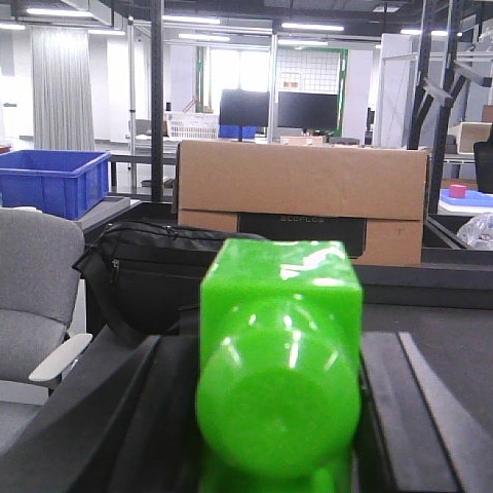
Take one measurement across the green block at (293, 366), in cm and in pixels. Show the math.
Actual span ≈ 2.7 cm
Edge pixels: (200, 365), (361, 367)
Span in the image = √((361 - 200)² + (367 - 365)²) = 161 px
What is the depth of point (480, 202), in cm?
218.0
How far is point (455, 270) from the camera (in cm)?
92.1
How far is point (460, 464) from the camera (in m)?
0.068
